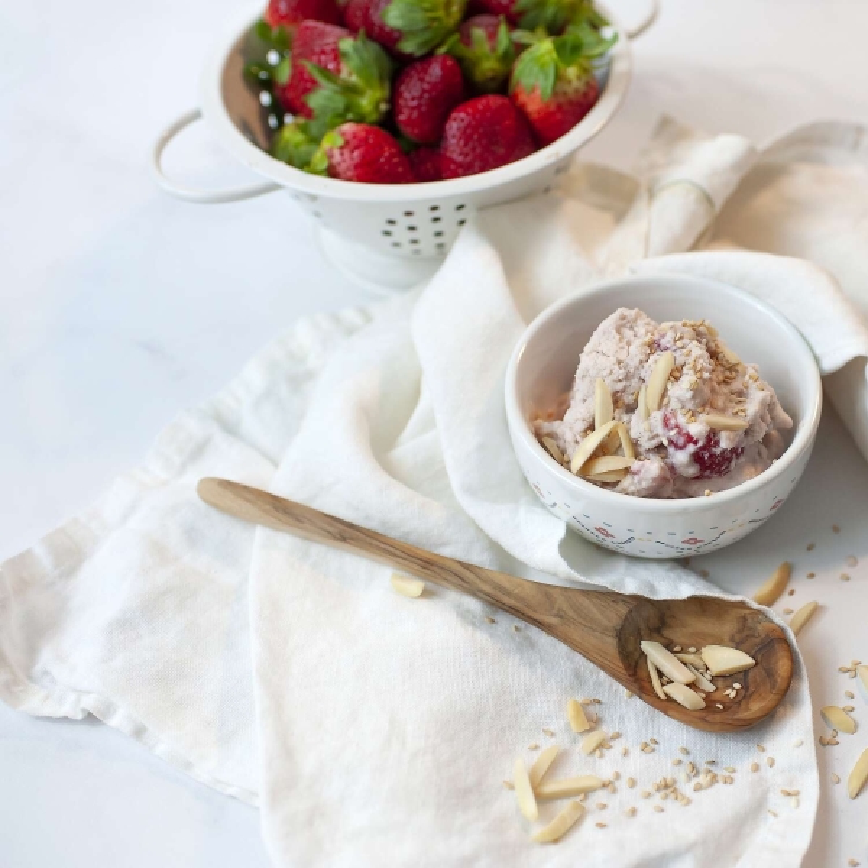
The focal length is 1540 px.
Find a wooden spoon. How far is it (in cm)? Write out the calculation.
Position in the image: (566, 609)
Opposite edges: (201, 488), (787, 687)
Size in the image = sqrt((787 - 201)^2 + (687 - 488)^2) = 619 px
Real size: about 23.3 cm
Depth = focal length * real size / size in the image = 1540 * 23.3 / 619 = 58.0 cm
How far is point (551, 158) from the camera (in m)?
0.641
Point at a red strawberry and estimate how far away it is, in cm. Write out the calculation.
Position in the image: (556, 84)
Opposite edges: (537, 141), (572, 35)
Size in the image = sqrt((572 - 537)^2 + (141 - 35)^2) = 112 px
Real size: about 4.7 cm
Depth = focal length * real size / size in the image = 1540 * 4.7 / 112 = 64.6 cm
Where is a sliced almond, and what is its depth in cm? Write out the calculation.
Position in the image: (569, 787)
Opposite edges: (535, 792), (602, 781)
Size in the image = sqrt((602 - 535)^2 + (792 - 781)^2) = 68 px
Real size: about 2.4 cm
Depth = focal length * real size / size in the image = 1540 * 2.4 / 68 = 54.4 cm
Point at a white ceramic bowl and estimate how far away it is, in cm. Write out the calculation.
Position in the image: (648, 515)
Opposite edges: (507, 417), (819, 411)
Size in the image = sqrt((819 - 507)^2 + (417 - 411)^2) = 312 px
Real size: about 12.1 cm
Depth = focal length * real size / size in the image = 1540 * 12.1 / 312 = 59.7 cm
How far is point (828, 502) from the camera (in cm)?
61.7
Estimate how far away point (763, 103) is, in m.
0.787
